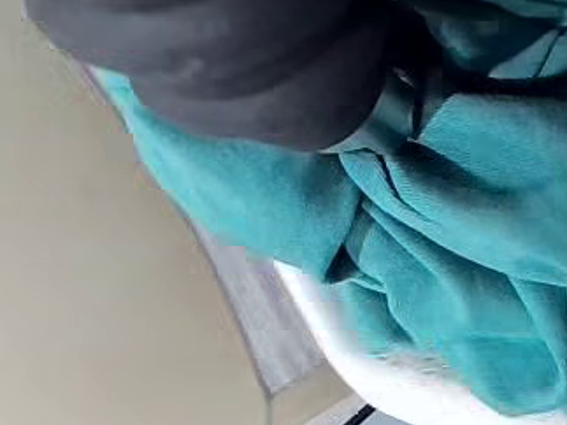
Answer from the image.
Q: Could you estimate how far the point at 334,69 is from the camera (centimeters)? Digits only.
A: 7.5
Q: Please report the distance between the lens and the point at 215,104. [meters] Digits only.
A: 0.079
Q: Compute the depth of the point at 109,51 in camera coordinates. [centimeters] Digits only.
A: 7.2
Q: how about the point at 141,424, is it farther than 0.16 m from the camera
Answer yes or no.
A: Yes.
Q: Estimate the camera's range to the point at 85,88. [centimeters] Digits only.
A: 32.6
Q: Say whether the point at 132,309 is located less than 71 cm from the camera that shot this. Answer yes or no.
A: Yes.
